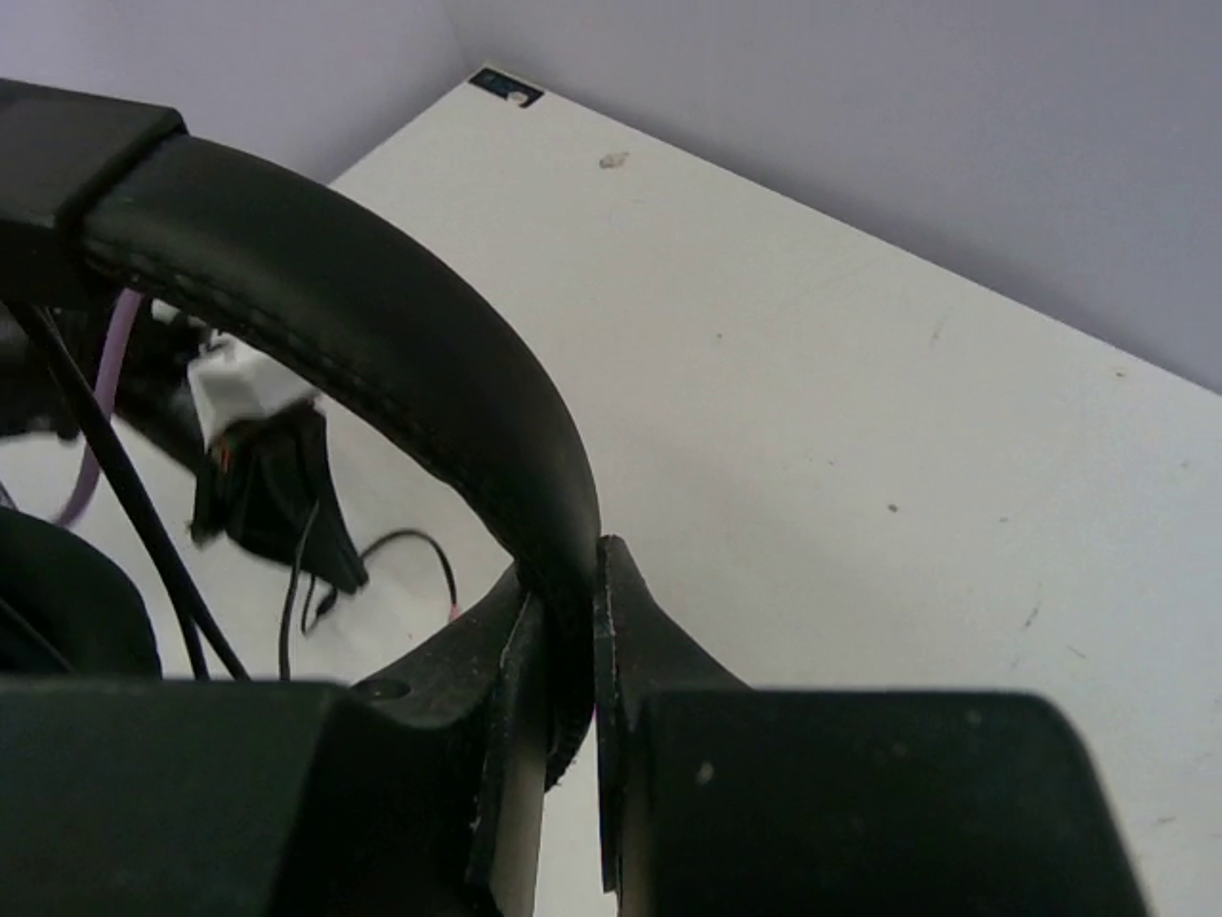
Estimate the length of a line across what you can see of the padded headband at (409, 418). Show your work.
Actual size ≈ 8.2 cm
Endpoints: (163, 142), (590, 621)
Size in pixels = sqrt((590 - 163)^2 + (621 - 142)^2) = 642 px
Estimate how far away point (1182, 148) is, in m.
0.447
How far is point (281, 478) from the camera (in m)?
0.432
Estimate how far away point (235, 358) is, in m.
0.381
